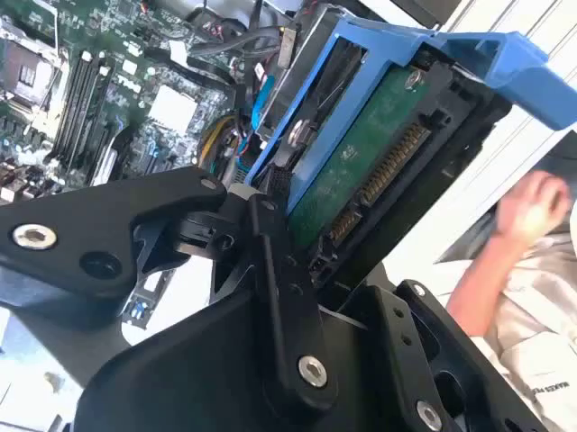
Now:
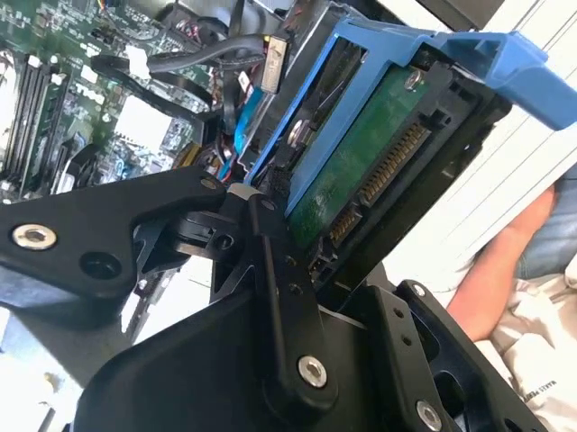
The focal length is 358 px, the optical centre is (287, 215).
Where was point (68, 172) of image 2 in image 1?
[112, 148]
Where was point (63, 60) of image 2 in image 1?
[108, 55]
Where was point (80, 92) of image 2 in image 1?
[121, 82]
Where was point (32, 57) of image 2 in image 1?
[85, 52]
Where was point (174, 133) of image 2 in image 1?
[198, 118]
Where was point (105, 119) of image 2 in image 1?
[141, 105]
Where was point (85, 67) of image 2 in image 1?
[126, 61]
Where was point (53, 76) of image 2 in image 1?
[101, 68]
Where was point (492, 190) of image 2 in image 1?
[479, 172]
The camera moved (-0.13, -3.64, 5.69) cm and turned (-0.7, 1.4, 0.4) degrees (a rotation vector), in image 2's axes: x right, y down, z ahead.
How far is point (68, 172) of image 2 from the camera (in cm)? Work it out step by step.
Match in image 1: (112, 148)
Lens distortion: small
With the camera's turn undone = (112, 148) rotated by (0.7, -1.4, -0.4) degrees = (100, 144)
Parallax in x = 100 - 68 = 32 px
Pixels from centre = 100 - 287 = -187 px
Depth = (focal length * move right - pixels from centre * move ahead) / parallax = (358 * (-0.13) - (-187) * 5.69) / 32 = (-46.54 - (-1064.03)) / 32 = 1017.49 / 32 = 31.8 cm
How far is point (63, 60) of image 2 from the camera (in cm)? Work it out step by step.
Match in image 1: (108, 55)
Lens distortion: small
With the camera's turn undone = (108, 55) rotated by (0.7, -1.4, -0.4) degrees = (95, 49)
Parallax in x = 95 - 63 = 32 px
Pixels from centre = 95 - 287 = -192 px
Depth = (focal length * move right - pixels from centre * move ahead) / parallax = (358 * (-0.13) - (-192) * 5.69) / 32 = (-46.54 - (-1092.48)) / 32 = 1045.94 / 32 = 32.7 cm
